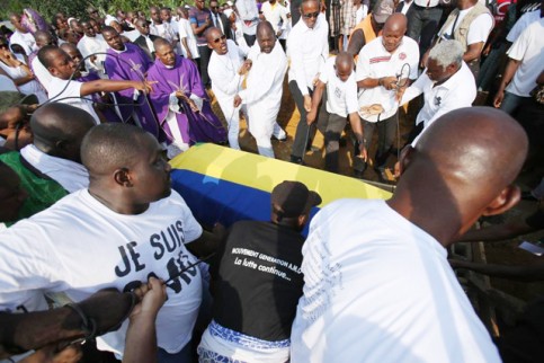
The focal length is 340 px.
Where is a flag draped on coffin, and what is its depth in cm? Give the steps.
Position in the image: (249, 184)
Edge pixels: (172, 179), (389, 193)
Apparent size = √((389 − 172)² + (193 − 179)²) = 217 px
Physical size ≈ 172.9 cm
Distance from the camera = focal length × physical size ÷ apparent size = 340 × 172.9 ÷ 217 = 270.9 cm
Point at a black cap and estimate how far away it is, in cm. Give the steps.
Position in the image: (294, 198)
Edge pixels: (270, 196), (320, 202)
Apparent size = √((320 − 270)² + (202 − 196)²) = 50 px
Physical size ≈ 27.5 cm
Distance from the camera = focal length × physical size ÷ apparent size = 340 × 27.5 ÷ 50 = 187.0 cm
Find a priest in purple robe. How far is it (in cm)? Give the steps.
Position in the image: (181, 102)
Edge pixels: (157, 40), (198, 141)
Apparent size = √((198 − 157)² + (141 − 40)²) = 109 px
Physical size ≈ 120.7 cm
Distance from the camera = focal length × physical size ÷ apparent size = 340 × 120.7 ÷ 109 = 376.5 cm
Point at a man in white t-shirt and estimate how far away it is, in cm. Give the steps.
Position in the image: (384, 85)
Edge pixels: (360, 176), (398, 12)
Apparent size = √((398 − 360)² + (176 − 12)²) = 168 px
Physical size ≈ 155.6 cm
Distance from the camera = focal length × physical size ÷ apparent size = 340 × 155.6 ÷ 168 = 314.9 cm
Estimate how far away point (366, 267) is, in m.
1.137
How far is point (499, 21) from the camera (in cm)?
446.8
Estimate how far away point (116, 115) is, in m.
3.951
